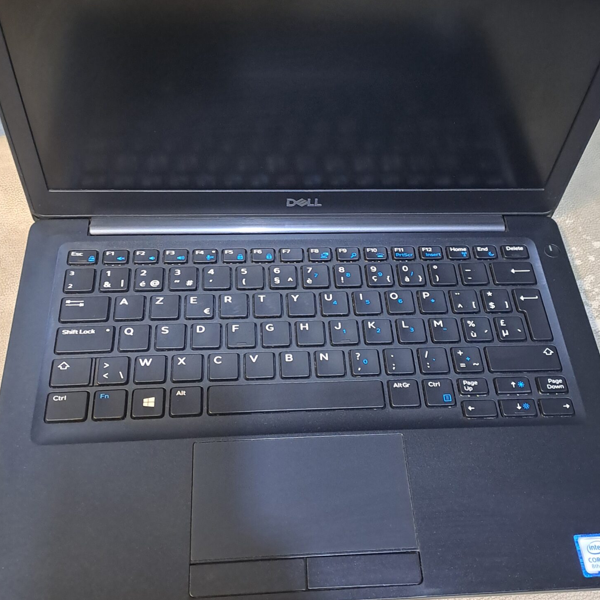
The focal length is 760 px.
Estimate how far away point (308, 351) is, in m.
0.397
